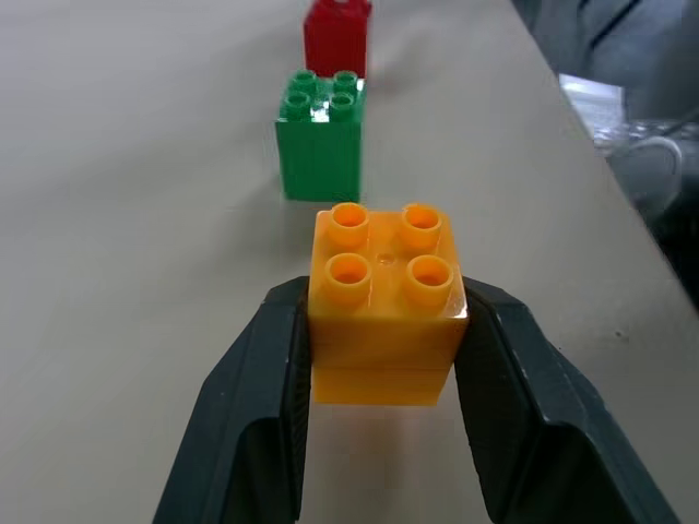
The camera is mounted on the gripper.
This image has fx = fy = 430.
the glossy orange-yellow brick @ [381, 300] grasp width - 0.031 m
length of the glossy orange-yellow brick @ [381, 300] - 0.048 m
